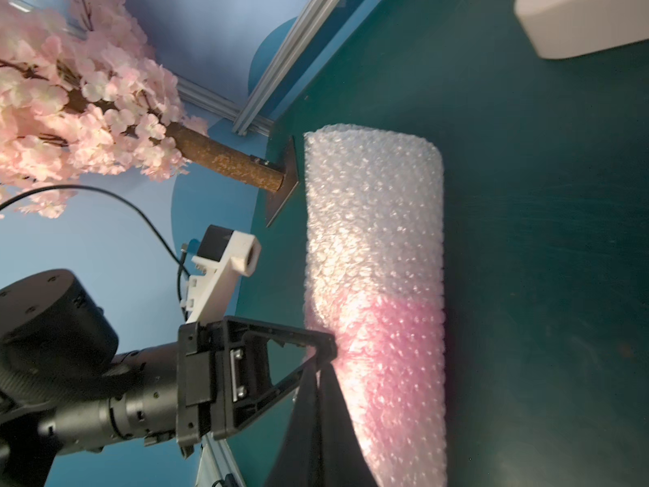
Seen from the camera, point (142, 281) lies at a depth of 65.2 cm.
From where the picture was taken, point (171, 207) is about 70.5 cm away.
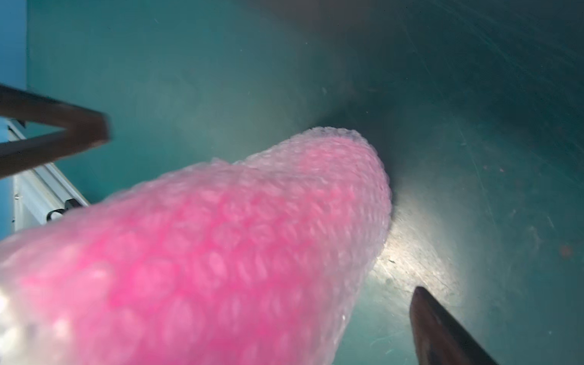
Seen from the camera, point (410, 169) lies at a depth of 17.1 cm.
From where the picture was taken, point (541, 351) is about 15.8 cm away.
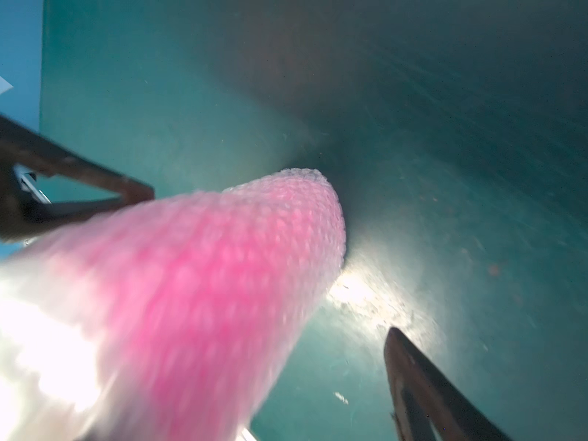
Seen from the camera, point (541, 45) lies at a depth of 14.0 cm.
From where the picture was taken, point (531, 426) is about 17.1 cm away.
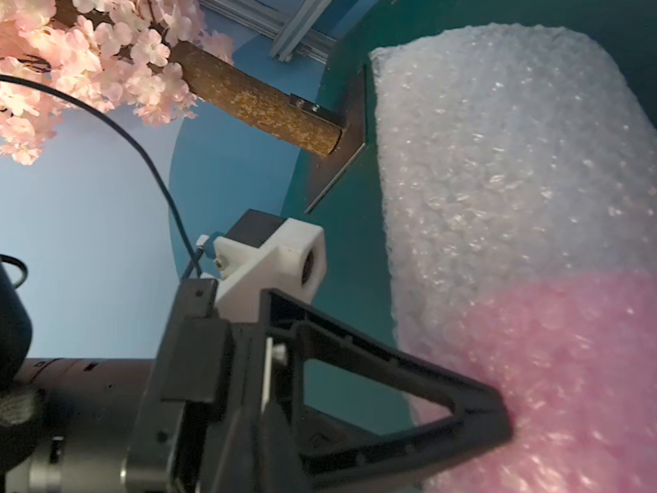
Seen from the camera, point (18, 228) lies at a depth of 62.6 cm.
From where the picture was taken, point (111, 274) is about 68.3 cm away.
